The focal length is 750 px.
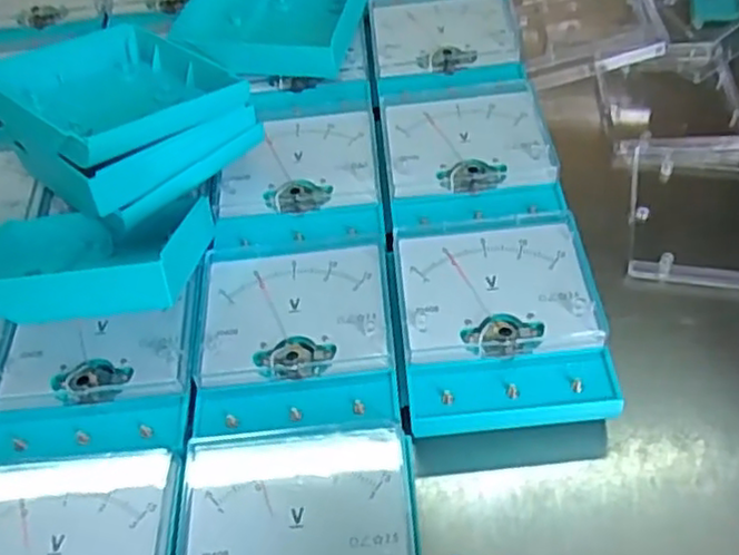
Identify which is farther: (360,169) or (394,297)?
(360,169)

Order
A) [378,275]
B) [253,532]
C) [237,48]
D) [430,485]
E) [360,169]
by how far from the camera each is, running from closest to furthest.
[253,532], [430,485], [378,275], [360,169], [237,48]

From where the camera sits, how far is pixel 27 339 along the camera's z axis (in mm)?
393

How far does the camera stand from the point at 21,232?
0.426 metres

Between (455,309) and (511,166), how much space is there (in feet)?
0.359

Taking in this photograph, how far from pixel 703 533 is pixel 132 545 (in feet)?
0.813

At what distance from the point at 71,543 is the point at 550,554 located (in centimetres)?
20.9

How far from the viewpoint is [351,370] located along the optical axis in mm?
366

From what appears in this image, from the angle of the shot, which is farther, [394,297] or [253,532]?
[394,297]

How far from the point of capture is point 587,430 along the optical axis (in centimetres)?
36.8

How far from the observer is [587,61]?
1.737 feet

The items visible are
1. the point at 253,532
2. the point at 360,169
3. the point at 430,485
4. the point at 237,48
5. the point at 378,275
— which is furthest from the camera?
the point at 237,48

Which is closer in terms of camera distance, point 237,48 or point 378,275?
point 378,275

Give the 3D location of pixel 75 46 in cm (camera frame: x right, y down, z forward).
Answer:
(-17.5, -13.7, 45.7)

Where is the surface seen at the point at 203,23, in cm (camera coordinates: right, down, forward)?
(-11.4, -17.3, 52.6)

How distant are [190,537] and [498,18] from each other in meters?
0.399

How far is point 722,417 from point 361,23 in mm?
348

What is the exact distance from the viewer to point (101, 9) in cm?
58.8

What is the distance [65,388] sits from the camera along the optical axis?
1.218 ft

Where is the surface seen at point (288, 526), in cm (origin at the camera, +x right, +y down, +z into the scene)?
(-3.4, 10.5, 31.6)

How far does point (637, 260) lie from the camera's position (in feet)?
1.399

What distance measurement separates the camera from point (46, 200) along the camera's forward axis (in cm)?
45.8

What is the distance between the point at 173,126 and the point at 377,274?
13.1cm
